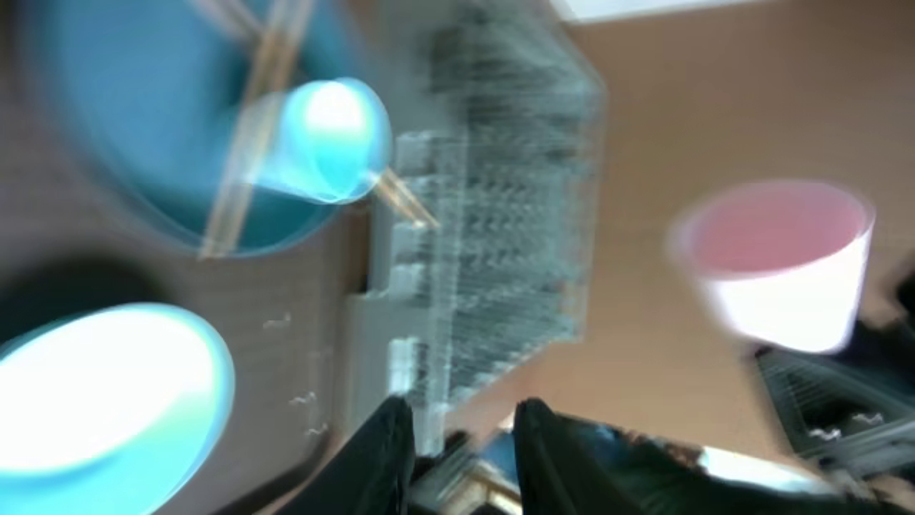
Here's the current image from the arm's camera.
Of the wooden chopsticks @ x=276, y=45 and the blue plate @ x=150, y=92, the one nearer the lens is the blue plate.
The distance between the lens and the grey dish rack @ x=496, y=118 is 66.0 cm.
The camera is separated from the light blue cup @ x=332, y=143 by 31.3 cm.
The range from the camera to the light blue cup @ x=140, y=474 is 26.8 cm.
